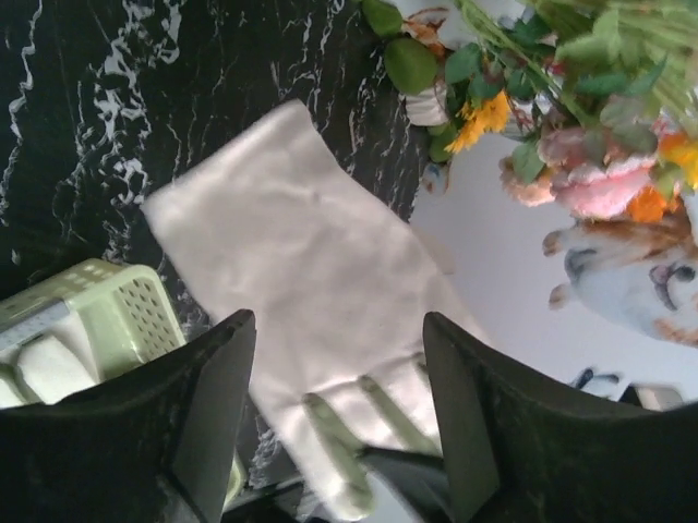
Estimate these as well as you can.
Along the optical axis, the surface at (51, 217) is offset behind the surface at (414, 381) by 3.5 in.
The distance between the lens and the surface at (29, 20) is 11.7 in.
Of the surface at (171, 129) and the surface at (325, 316), the shallower in depth is the surface at (325, 316).
